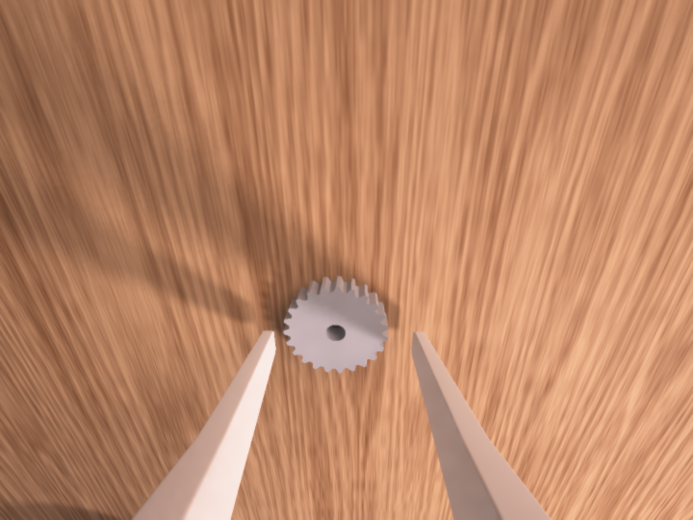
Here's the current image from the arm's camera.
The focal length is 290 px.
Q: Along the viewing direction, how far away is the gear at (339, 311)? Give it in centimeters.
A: about 12.3 centimeters
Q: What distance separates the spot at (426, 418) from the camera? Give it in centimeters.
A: about 16.2 centimeters
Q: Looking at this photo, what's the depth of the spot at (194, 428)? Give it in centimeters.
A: about 17.1 centimeters
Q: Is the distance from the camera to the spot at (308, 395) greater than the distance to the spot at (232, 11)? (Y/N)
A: Y
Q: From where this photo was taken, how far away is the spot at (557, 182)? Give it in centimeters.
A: about 10.9 centimeters
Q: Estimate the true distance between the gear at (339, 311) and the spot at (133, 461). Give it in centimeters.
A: about 18.2 centimeters
